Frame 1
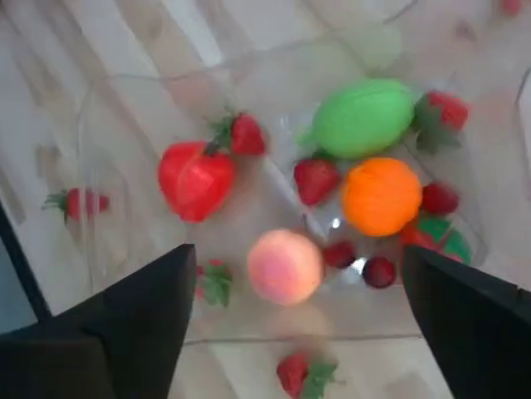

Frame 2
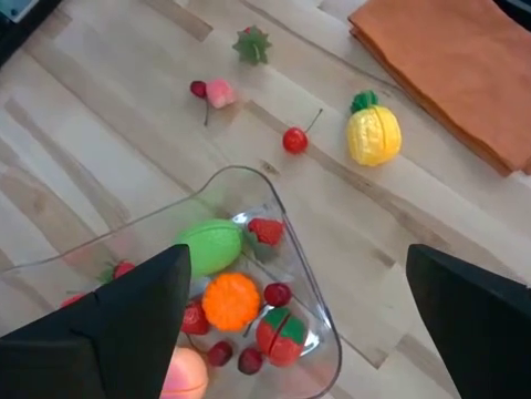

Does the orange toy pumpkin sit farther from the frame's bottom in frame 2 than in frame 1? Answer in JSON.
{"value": "no"}
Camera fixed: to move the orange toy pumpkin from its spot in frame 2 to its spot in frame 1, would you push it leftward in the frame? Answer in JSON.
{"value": "no"}
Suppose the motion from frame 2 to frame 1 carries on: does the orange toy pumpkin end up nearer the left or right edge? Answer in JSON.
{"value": "right"}
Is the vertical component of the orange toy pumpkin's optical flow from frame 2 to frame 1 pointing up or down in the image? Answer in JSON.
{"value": "up"}
